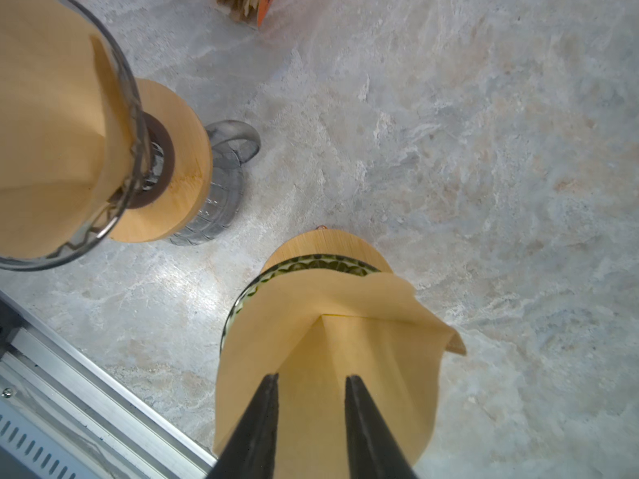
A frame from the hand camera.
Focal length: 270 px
Query: What move do the gripper fingers need, in their own frame, to reach the brown paper coffee filter seen at 37,135?
Result: Left by 14.4cm, then up by 6.6cm, then forward by 9.3cm
